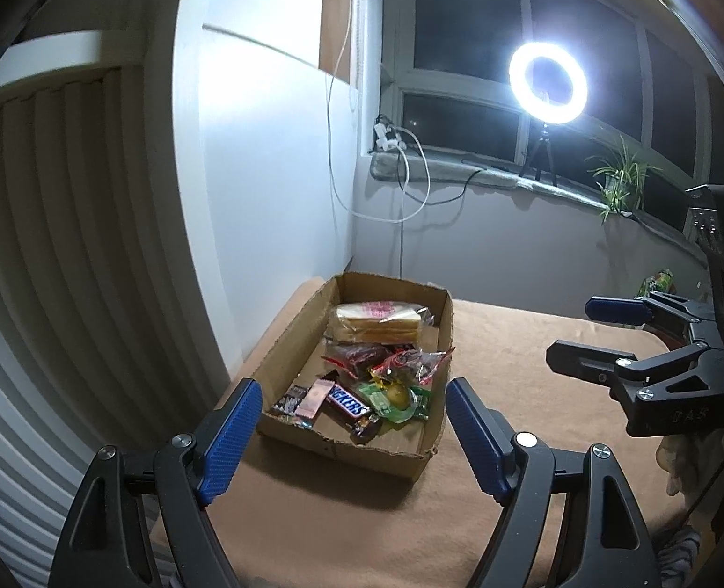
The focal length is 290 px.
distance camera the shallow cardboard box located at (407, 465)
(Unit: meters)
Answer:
Roughly 0.19 meters.
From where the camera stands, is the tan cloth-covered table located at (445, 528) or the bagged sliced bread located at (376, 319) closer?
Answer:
The tan cloth-covered table.
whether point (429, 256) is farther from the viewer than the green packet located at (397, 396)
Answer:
Yes.
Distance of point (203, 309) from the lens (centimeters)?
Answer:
Roughly 25 centimeters.
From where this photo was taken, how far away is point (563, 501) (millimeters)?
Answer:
Roughly 175 millimeters.
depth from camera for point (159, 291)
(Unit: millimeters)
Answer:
Roughly 258 millimeters.
